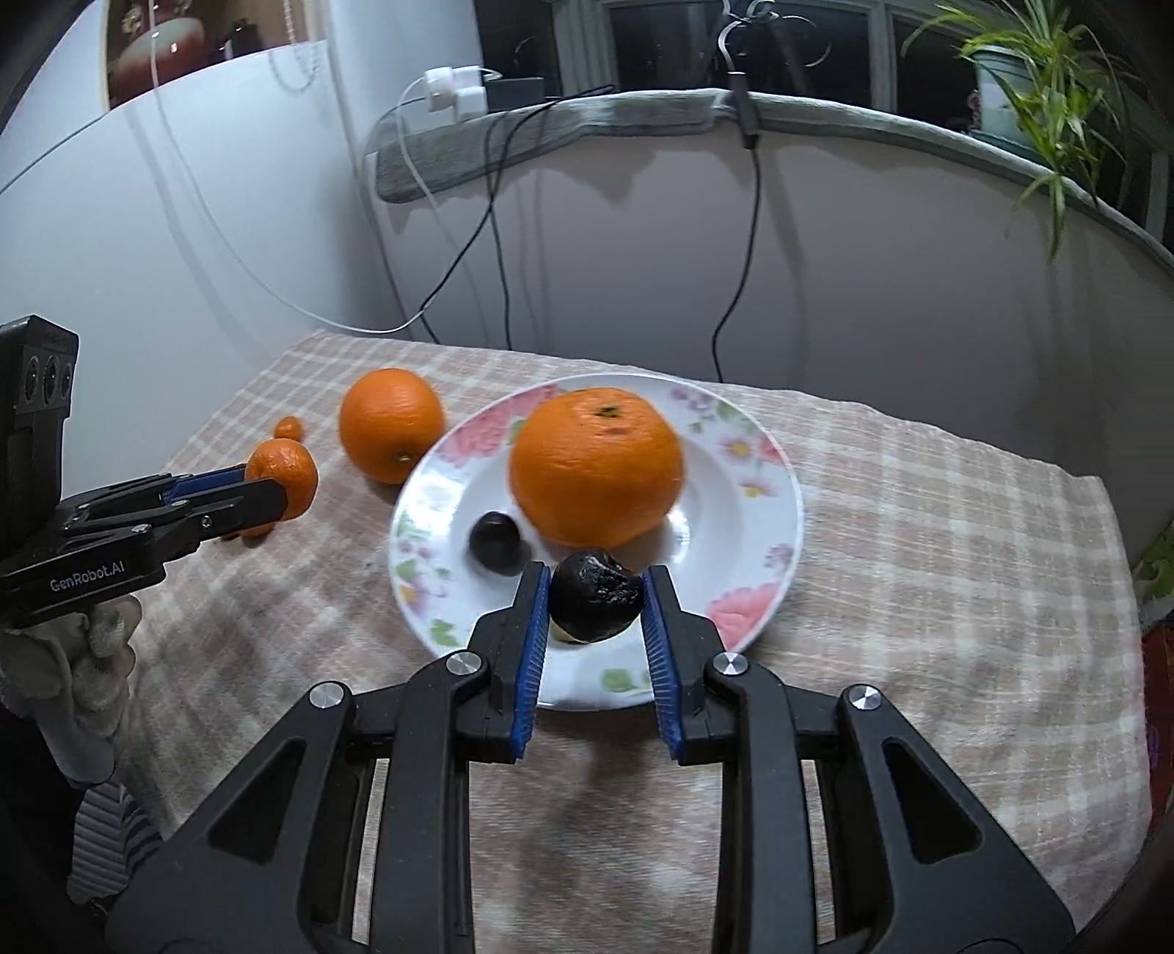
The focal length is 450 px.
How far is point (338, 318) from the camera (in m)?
0.516
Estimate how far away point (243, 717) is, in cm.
14.7
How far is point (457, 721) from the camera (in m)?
0.066
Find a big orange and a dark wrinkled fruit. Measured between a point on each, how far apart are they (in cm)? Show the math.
Big orange: at (596, 465), depth ~ 16.7 cm
Dark wrinkled fruit: at (596, 597), depth ~ 11.3 cm
Difference across the image ~ 3.4 cm
Depth difference = 16.7 - 11.3 = 5.4 cm
Straight-line distance = sqrt(difference across the image**2 + depth difference**2) = sqrt(3.4**2 + 5.4**2) = 6.4 cm
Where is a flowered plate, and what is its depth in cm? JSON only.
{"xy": [731, 538], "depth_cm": 18.2}
